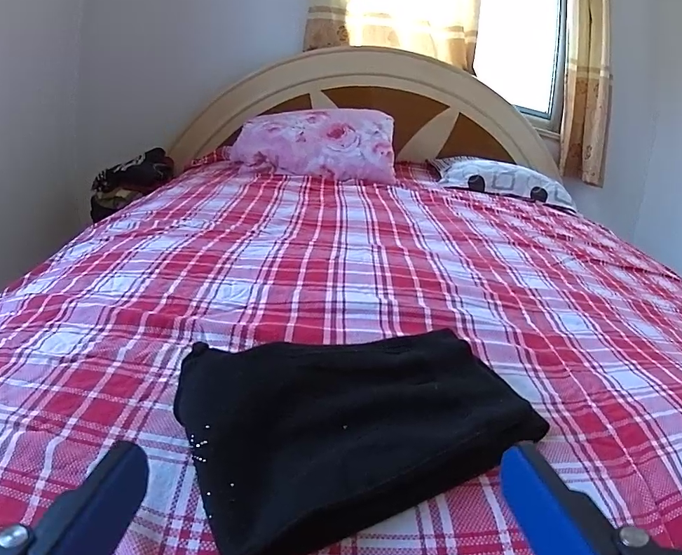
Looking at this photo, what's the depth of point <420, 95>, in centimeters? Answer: roughly 178.0cm
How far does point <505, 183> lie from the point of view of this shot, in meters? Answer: roughly 1.572m
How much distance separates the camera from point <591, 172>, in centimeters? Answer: roughly 181.5cm
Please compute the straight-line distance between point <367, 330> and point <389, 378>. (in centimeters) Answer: roughly 15.0cm
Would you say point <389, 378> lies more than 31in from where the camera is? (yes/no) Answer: no
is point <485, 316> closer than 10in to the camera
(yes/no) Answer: no
